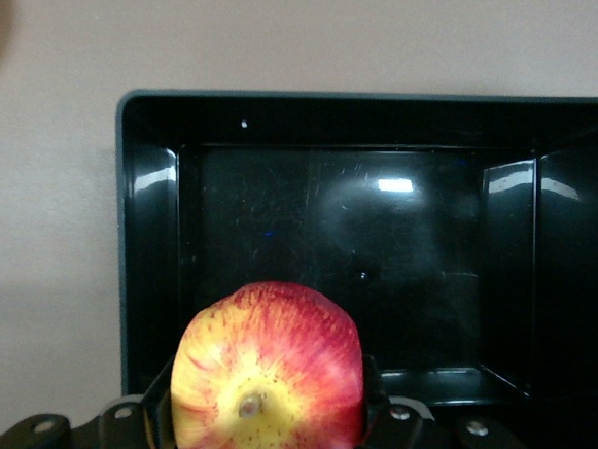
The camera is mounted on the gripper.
Locate the apple with one point. column 267, row 382
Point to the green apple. This image doesn't seem to have a green apple in it.
Estimate the distance from the camera to the spot at column 146, row 443. In m, please. Tell me briefly. Maybe 0.096 meters.
